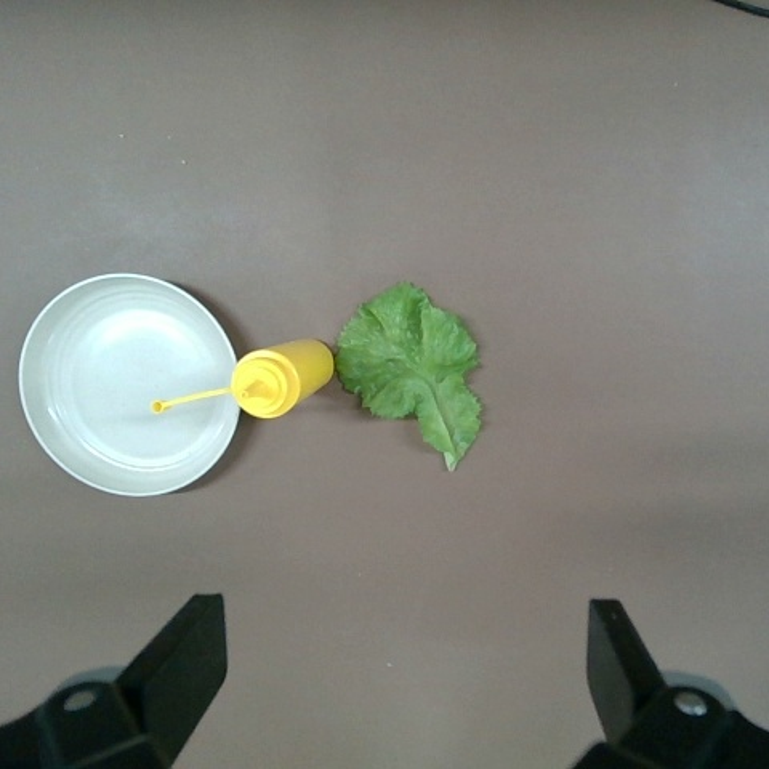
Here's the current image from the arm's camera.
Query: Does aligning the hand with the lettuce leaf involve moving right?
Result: nope
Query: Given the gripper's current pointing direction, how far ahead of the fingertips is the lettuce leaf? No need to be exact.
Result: 0.39 m
